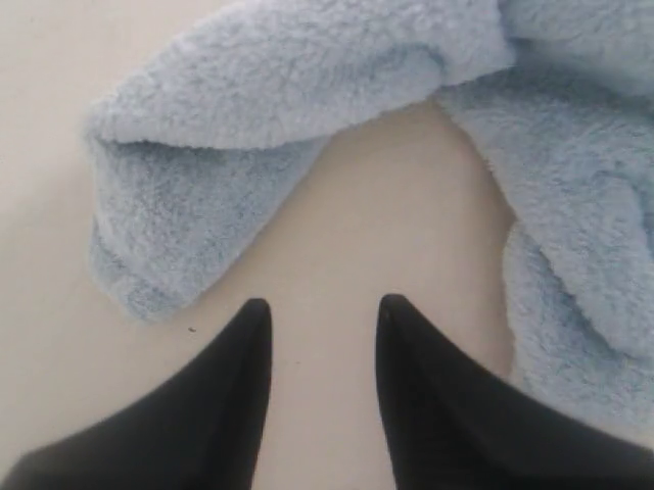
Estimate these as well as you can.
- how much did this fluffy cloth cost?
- can't tell from a photo
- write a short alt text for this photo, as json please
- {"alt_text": "two dark gripper fingers in front of a crumpled light blue fluffy cloth on a pale beige surface"}
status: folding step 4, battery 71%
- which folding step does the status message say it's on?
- it says it's on folding step 4.
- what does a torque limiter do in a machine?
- it slips or disconnects when the load gets too high, so the machine doesn't get damaged.
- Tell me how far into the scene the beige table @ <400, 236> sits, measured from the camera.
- 7.6 inches
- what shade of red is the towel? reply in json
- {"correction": "the towel isn't red, it's light blue"}
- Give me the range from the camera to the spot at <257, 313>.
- 4.1 inches
